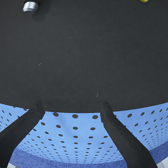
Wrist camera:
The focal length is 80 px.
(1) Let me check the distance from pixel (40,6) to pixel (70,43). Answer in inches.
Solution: Between pixel (40,6) and pixel (70,43), the distance is 2.9 in.
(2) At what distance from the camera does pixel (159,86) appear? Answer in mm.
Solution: The depth of pixel (159,86) is 109 mm.
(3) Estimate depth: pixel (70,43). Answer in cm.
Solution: Relative to the camera, pixel (70,43) sits at a depth of 8.8 cm.
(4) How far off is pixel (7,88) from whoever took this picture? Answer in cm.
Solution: Pixel (7,88) is at a depth of 11.2 cm.
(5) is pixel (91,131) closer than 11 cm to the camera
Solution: No.
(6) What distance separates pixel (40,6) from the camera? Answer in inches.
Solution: Pixel (40,6) appears at a camera distance of 2.6 in.
